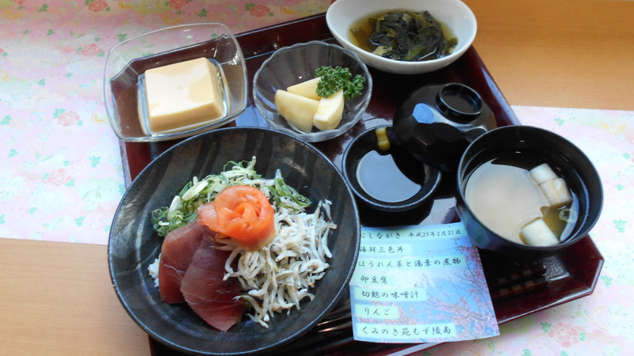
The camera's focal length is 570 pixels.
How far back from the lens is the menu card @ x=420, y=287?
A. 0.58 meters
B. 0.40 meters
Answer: B
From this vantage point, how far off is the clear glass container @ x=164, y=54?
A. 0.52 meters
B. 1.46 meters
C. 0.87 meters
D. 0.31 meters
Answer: A
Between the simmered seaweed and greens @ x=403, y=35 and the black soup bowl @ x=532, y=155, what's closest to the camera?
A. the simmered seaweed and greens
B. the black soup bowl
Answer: B
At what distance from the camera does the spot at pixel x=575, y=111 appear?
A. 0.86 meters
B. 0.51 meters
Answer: B
